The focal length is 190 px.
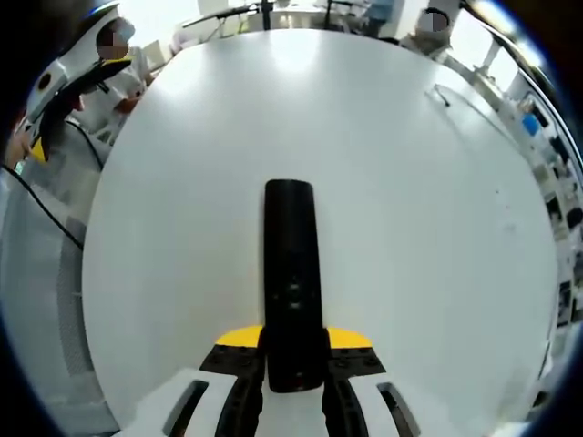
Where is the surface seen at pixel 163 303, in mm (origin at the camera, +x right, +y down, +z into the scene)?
(-106, 58, 125)

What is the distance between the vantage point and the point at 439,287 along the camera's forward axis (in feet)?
0.427

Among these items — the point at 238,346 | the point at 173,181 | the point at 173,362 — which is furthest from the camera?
the point at 173,181

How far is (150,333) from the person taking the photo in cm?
11.6

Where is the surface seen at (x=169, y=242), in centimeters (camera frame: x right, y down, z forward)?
(-10.5, 0.8, 14.0)

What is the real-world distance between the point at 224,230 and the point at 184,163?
3.65 inches

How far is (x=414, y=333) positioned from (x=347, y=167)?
0.513 ft

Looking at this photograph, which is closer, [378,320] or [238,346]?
[238,346]

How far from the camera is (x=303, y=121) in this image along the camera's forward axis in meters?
0.182

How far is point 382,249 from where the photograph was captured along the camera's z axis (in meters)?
0.141

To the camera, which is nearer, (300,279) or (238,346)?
(238,346)

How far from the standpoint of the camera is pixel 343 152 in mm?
169

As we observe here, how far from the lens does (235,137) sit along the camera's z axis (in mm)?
174

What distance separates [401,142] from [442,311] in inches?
7.23

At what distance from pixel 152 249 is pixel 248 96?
0.214 meters

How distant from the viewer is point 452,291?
0.421 feet

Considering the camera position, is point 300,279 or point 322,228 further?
point 322,228

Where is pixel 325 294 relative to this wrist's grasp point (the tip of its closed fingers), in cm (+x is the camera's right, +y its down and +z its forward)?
(1.2, -1.2, 0.3)

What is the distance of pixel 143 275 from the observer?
0.131m

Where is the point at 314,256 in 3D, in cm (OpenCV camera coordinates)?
(1.4, 1.5, 12.2)

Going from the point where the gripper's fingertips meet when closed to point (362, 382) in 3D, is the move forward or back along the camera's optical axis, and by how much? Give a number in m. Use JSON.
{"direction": "back", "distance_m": 0.075}

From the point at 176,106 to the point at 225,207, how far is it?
21.1 cm

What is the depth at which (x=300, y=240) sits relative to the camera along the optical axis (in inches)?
4.77

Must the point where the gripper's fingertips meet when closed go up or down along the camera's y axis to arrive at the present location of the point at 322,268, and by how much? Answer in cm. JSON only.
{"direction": "up", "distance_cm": 3.0}

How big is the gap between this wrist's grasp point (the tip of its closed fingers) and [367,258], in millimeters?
60

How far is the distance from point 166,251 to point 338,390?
0.157 metres

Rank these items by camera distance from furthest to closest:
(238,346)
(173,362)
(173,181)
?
1. (173,181)
2. (173,362)
3. (238,346)
